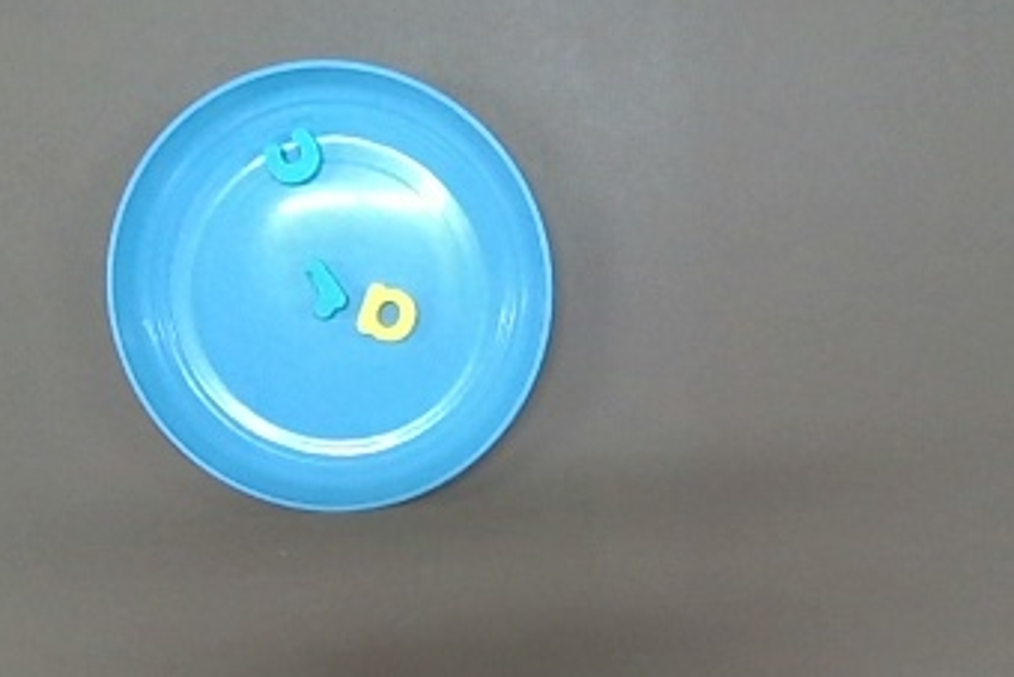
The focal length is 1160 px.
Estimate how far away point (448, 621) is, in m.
0.566
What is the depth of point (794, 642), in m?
0.567
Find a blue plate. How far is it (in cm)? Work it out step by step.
Location: (332, 272)
Opposite edges: (331, 64), (331, 508)
Size in the image = 508 − 64 = 444 px
Actual size ≈ 19.7 cm
Distance = focal length × actual size ÷ size in the image = 1160 × 19.7 ÷ 444 = 51.5 cm
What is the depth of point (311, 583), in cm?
56.3
